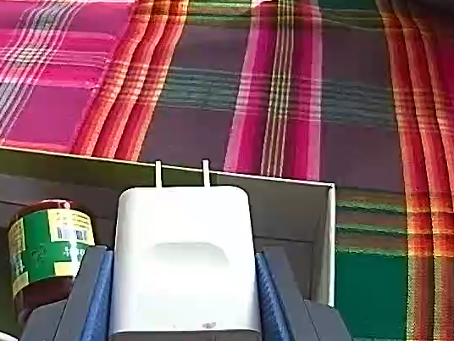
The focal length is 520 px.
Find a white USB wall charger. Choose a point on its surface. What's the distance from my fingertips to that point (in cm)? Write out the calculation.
Where the fingertips would meet: at (183, 275), depth ≈ 12.9 cm
White USB wall charger: at (184, 280), depth ≈ 10.7 cm
Forward = object depth − fingertip depth = 10.7 − 12.9 = -2.2 cm
Right of the fingertips ≈ 0.0 cm
Down from the fingertips ≈ -0.5 cm
Total distance = √(forward² + right² + down²) = √((-2.2)² + 0.0² + (-0.5)²) = 2.3 cm
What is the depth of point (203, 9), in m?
0.288
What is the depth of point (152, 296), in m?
0.105
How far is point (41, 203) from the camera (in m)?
0.164
